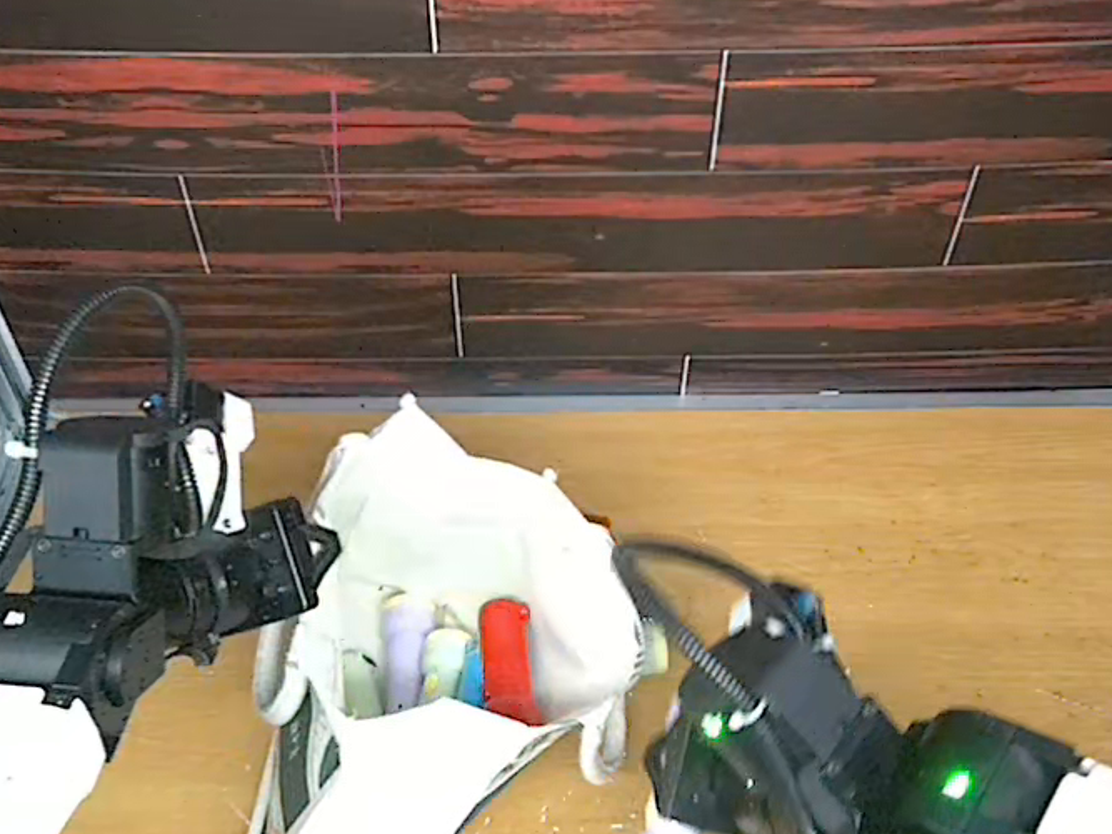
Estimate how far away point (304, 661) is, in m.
0.729
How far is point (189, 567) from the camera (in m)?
0.651
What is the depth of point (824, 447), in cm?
118.9
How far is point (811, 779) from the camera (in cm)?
54.8
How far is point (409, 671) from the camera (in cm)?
97.9
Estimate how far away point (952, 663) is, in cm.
104.2
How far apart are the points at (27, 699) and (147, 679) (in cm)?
7.0
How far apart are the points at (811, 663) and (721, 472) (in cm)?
61.6
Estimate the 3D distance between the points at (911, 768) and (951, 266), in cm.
69.9
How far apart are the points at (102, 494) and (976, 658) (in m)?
0.752
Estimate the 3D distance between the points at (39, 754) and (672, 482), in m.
0.746
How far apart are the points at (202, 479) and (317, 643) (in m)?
0.137
